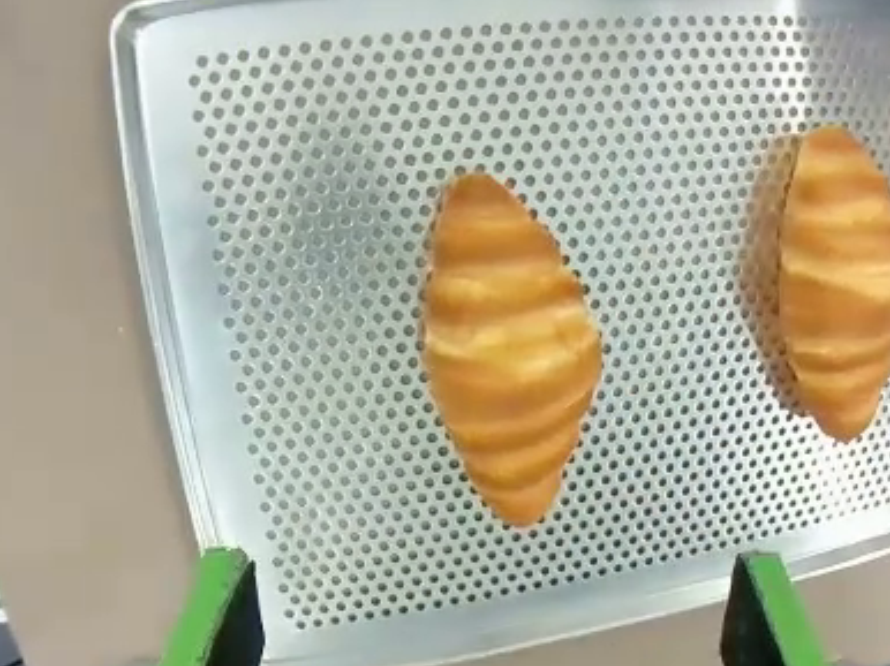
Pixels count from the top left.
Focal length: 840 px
[request] What 3D move in camera directions (left/right, up/down, forward/back) takes the bread at 510,346 to the position of the perforated tray at 307,63? Answer in centimetres. Round it. Use signs: + is right and down and forward.
[reply] -8, -11, 0
[request] The bread wider than 20 centimetres?
[reply] no
